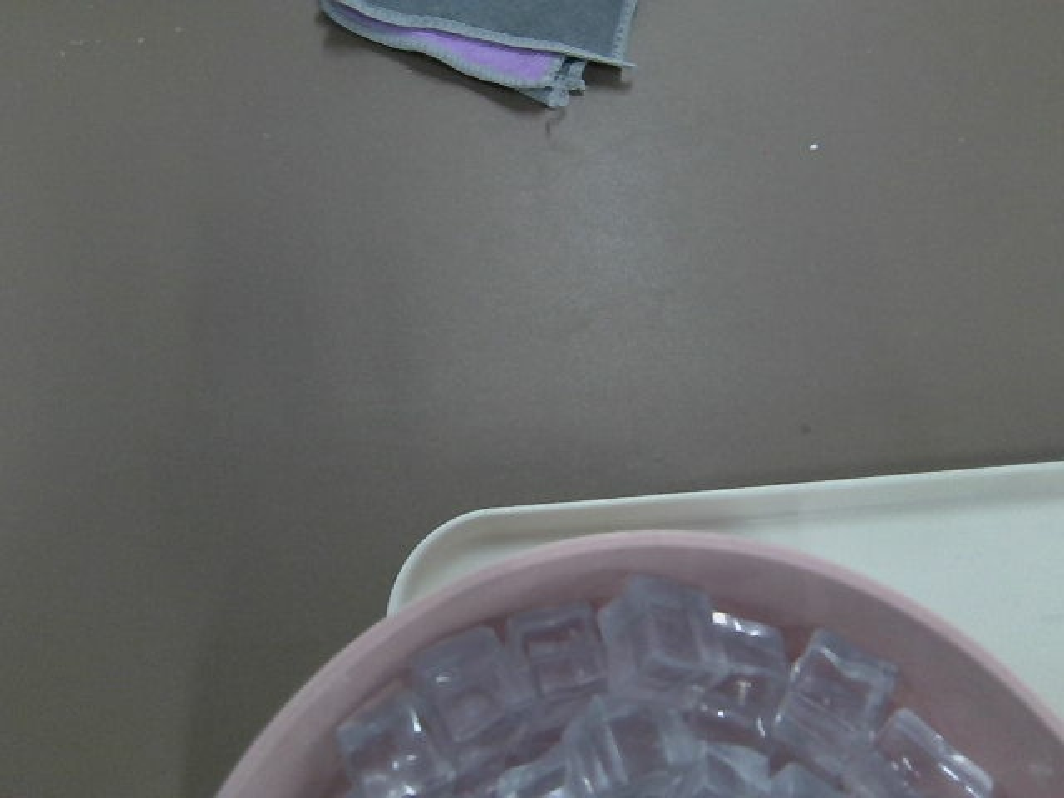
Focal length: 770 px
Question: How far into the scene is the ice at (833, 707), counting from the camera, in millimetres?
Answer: 180 millimetres

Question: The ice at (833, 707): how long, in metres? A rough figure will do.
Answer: 0.03 metres

